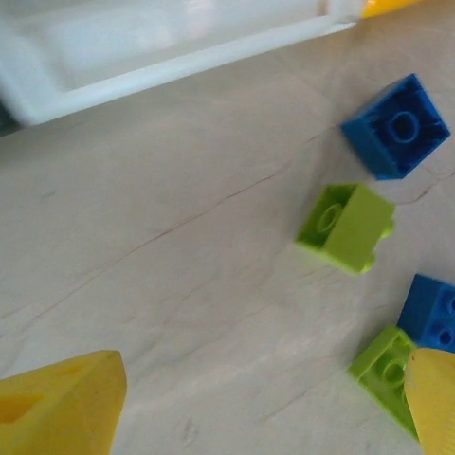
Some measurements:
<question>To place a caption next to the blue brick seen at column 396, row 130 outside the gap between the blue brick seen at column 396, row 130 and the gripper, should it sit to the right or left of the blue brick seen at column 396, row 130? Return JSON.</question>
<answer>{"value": "right"}</answer>
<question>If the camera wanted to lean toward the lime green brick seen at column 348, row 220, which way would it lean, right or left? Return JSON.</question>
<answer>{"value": "right"}</answer>
